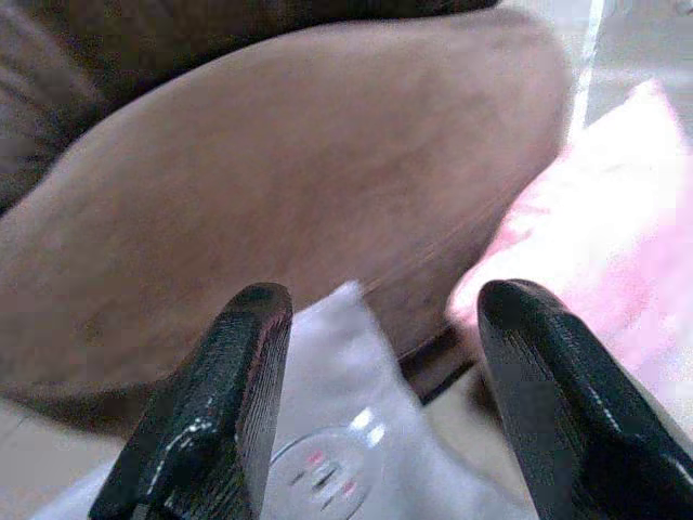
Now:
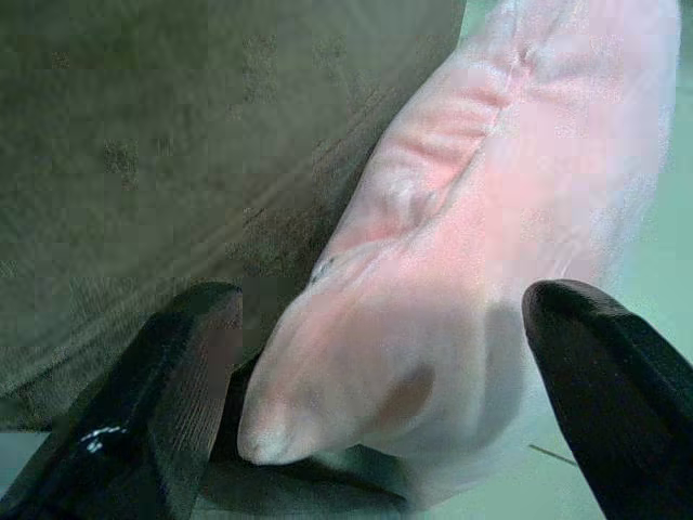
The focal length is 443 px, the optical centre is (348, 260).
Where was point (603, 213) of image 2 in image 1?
[629, 232]
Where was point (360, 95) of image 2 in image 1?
[498, 182]
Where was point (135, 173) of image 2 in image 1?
[401, 212]
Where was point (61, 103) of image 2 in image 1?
[373, 185]
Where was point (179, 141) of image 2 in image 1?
[418, 200]
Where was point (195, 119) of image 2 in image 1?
[425, 191]
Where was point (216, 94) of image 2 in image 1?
[433, 181]
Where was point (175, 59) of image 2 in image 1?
[417, 167]
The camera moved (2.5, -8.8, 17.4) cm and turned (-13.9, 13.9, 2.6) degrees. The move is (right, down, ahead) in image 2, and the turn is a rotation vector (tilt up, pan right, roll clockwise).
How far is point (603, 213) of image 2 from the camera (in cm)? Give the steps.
Same point in image 1: (629, 232)
Lens distortion: small
Corrected for the turn = (629, 232) rotated by (13.9, -13.9, -2.6) degrees = (501, 120)
Shift in x = 501 - 603 = -102 px
Pixels from centre = 501 - 348 = 153 px
Depth = (focal length * move right - pixels from centre * move ahead) / shift = (443 * 2.5 - 153 * 17.4) / (-102) = (1107.5 - 2662.2) / (-102) = -1554.7 / (-102) = 15.2 cm
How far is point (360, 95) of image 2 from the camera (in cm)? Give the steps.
Same point in image 1: (498, 182)
Lens distortion: small
Corrected for the turn = (498, 182) rotated by (13.9, -13.9, -2.6) degrees = (385, 66)
Shift in y = 66 - 95 = -29 px
Pixels from centre = 66 - 260 = -194 px
Depth = (focal length * move down - pixels from centre * move ahead) / shift = (443 * (-8.8) - (-194) * 17.4) / (-29) = (-3898.4 - (-3375.6)) / (-29) = -522.8 / (-29) = 18.0 cm
